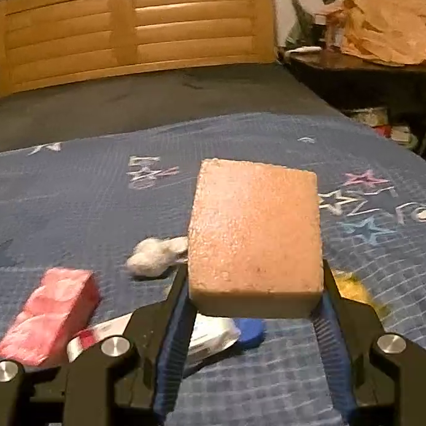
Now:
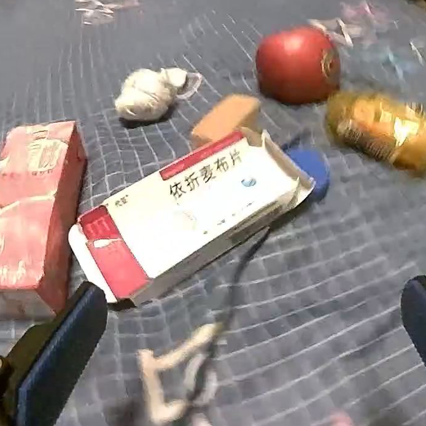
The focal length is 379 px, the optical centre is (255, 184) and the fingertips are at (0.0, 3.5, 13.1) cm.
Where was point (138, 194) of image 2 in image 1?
[117, 325]
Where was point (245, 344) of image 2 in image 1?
out of view
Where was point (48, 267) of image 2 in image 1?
[49, 357]
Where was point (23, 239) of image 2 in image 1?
[39, 337]
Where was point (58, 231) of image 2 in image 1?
[64, 338]
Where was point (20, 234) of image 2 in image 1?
[38, 333]
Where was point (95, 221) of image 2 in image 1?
[89, 336]
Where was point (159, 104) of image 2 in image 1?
[157, 266]
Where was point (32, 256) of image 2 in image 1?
[41, 348]
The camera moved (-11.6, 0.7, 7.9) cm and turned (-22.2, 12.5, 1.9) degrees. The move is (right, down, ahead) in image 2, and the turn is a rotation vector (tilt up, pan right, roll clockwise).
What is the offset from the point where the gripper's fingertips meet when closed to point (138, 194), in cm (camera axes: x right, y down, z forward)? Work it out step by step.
Same point in image 1: (117, 325)
Lens distortion: too large to triangulate
Depth ≈ 20.8 cm
Right of the camera ≈ -6.7 cm
Down from the camera ≈ 0.6 cm
From the fingertips = (right, down, depth) - fingertips = (-6.7, 0.6, 20.8) - (0.0, 3.5, 13.1) = (-6.7, -2.9, 7.7) cm
Would closing now pinch that exact spot? no
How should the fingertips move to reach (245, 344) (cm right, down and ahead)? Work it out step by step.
Same point in image 1: out of view, so can't triangulate
Depth ≈ 18.3 cm
Right of the camera ≈ -0.5 cm
Down from the camera ≈ 8.3 cm
From the fingertips = (right, down, depth) - fingertips = (-0.5, 8.3, 18.3) - (0.0, 3.5, 13.1) = (-0.5, 4.8, 5.2) cm
Would closing now pinch that exact spot? no
